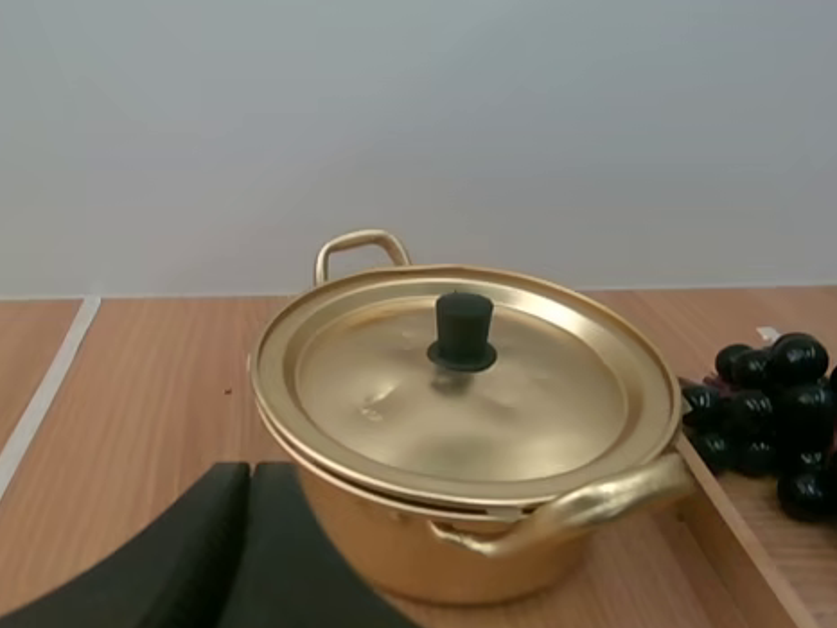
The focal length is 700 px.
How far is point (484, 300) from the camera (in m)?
0.282
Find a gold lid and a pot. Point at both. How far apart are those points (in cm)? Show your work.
Gold lid: at (573, 406), depth ≈ 26.6 cm
Pot: at (473, 415), depth ≈ 25.8 cm
Gap in the image plane ≈ 4.0 cm
Depth gap = 26.6 − 25.8 = 0.8 cm
Total distance = √(gap in the image plane² + depth gap²) = √(4.0² + 0.8²) = 4.1 cm
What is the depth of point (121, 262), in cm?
48.7
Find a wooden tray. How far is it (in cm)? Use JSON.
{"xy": [812, 603], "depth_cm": 26.1}
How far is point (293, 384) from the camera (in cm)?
28.8
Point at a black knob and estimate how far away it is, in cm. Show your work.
Position in the image: (462, 348)
Edges: (462, 293), (462, 370)
Size in pixels = 370 − 293 = 77 px
Real size ≈ 3.1 cm
Depth = focal length × real size ÷ size in pixels = 700 × 3.1 ÷ 77 = 28.2 cm
